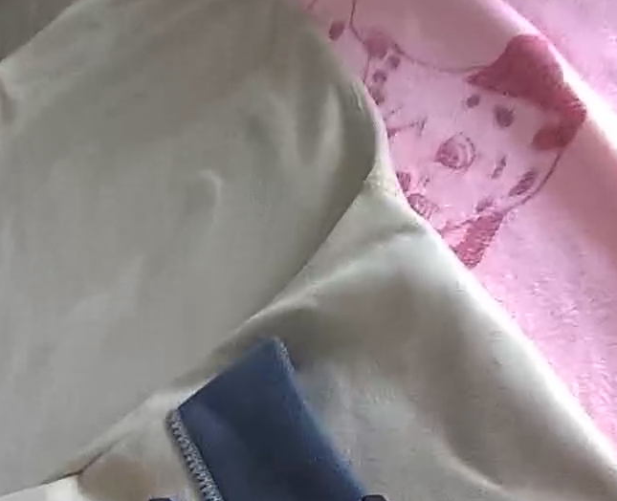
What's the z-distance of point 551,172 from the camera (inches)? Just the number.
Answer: 8.8
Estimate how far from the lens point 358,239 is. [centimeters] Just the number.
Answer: 23.6
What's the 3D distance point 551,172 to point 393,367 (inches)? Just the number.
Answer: 3.2
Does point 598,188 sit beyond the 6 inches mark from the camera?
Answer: Yep.
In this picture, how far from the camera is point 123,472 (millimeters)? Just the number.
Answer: 221
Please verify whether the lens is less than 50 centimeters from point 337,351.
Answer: Yep.
